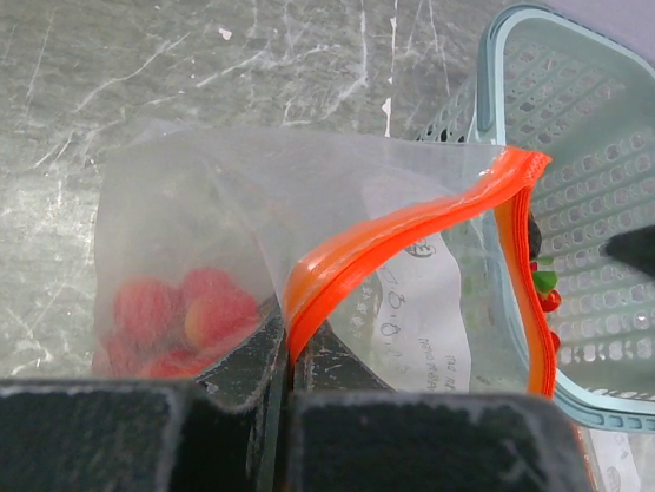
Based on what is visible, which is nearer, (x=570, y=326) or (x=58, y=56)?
(x=58, y=56)

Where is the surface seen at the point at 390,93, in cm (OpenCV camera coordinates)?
(6.8, -16.4, 49.9)

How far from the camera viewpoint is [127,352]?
0.31 meters

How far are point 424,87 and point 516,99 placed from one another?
12.8 centimetres

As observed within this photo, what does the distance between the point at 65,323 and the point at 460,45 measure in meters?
0.52

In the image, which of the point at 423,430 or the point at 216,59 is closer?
the point at 423,430

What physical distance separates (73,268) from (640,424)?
1.228 feet

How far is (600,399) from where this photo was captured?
0.25m

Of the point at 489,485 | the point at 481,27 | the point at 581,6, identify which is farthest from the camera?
the point at 581,6

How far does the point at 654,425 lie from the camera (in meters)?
0.26

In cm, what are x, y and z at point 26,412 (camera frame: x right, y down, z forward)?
(-2.2, 1.2, 3.3)

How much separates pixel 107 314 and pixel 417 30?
0.46 meters

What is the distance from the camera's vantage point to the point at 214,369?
0.310 feet

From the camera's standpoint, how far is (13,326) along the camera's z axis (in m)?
0.30

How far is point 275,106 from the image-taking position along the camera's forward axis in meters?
0.43

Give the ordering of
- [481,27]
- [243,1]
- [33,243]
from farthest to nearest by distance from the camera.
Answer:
[481,27] → [243,1] → [33,243]

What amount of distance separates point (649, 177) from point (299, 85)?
1.049 ft

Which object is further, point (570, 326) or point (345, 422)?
point (570, 326)

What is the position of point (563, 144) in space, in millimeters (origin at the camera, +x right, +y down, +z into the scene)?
(232, -100, 455)

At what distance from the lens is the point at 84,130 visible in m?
0.36

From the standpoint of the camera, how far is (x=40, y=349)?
0.30 m

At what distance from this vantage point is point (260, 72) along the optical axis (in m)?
0.44

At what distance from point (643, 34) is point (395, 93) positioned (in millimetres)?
494
